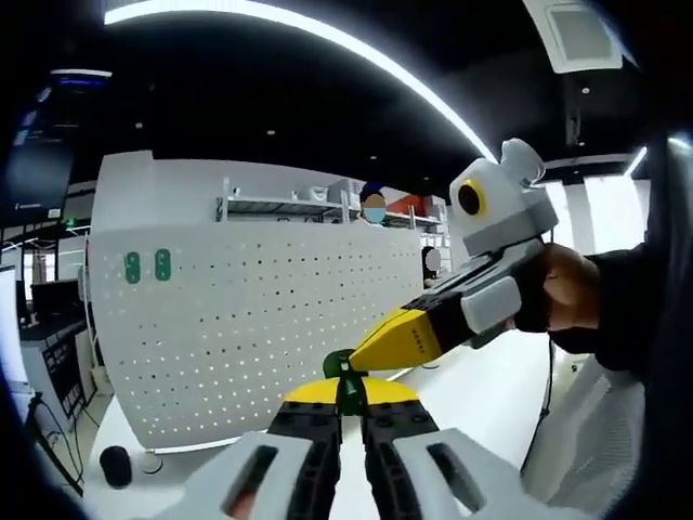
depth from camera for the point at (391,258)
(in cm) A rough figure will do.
52
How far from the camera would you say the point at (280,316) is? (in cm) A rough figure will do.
36
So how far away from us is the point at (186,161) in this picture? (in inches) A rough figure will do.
84
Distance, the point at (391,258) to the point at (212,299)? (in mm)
382
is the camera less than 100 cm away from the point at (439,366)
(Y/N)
Y
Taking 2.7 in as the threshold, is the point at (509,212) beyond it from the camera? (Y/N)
Y
